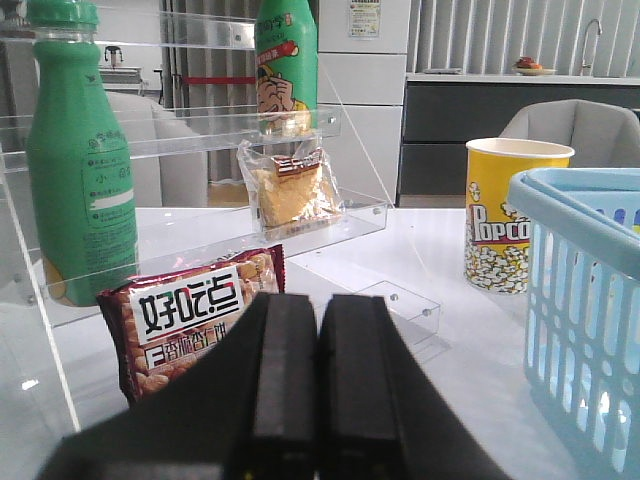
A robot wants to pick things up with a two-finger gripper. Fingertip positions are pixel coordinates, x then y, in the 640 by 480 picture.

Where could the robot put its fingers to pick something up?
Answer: [[415, 325], [443, 320]]

